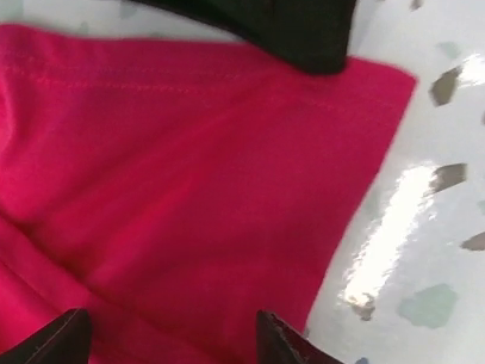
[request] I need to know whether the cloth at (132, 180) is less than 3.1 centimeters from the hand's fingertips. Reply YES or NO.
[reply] NO
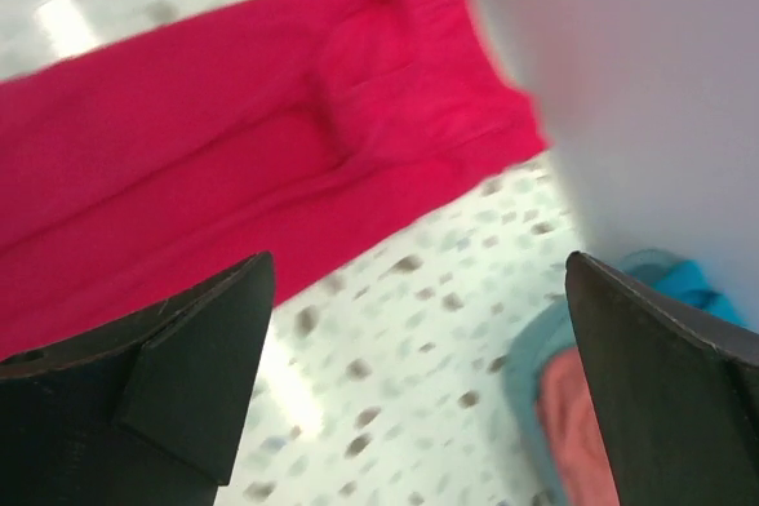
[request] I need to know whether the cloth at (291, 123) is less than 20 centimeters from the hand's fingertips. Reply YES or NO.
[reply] NO
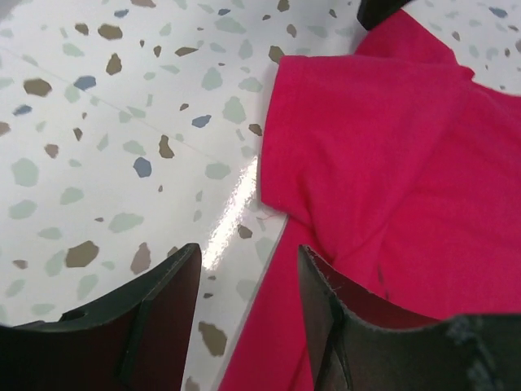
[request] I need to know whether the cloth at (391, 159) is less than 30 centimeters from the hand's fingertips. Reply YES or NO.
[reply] YES
